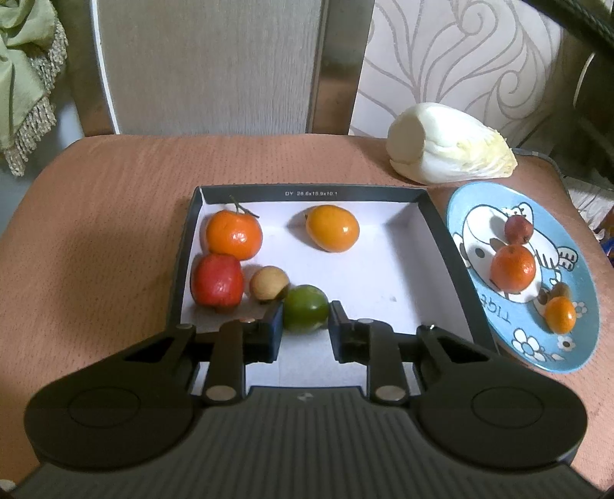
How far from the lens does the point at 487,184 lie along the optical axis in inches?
9.62

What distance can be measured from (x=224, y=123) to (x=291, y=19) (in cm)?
16.0

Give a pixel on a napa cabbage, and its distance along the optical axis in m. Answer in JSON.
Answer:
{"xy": [449, 154], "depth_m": 0.229}

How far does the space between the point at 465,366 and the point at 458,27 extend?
1.498 ft

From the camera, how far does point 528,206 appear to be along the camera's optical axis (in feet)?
0.80

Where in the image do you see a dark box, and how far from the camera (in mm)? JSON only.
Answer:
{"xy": [307, 194], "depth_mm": 197}

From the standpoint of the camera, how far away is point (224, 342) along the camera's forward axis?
0.08 metres

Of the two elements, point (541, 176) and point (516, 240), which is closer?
point (516, 240)

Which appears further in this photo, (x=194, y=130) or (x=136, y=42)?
(x=194, y=130)

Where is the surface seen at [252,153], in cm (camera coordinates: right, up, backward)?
(-5.5, 8.9, -27.7)

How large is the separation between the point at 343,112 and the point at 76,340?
368 mm

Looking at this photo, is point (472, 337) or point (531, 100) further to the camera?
point (531, 100)

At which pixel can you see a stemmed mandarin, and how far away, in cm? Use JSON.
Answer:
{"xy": [233, 234], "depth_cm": 17.0}

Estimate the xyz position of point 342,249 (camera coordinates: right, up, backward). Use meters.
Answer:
(0.025, -0.005, -0.196)

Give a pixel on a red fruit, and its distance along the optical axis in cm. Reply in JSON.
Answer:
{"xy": [218, 284], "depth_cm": 15.1}

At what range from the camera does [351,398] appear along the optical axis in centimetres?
5.9

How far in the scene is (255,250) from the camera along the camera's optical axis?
0.589 ft

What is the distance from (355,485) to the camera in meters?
0.04

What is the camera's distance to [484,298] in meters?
0.19

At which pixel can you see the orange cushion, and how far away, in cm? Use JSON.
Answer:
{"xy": [107, 230], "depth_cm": 19.6}

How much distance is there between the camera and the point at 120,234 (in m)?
0.20

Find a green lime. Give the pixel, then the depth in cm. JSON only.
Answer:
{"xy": [307, 308], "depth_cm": 13.9}

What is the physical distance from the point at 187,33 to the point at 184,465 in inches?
14.24
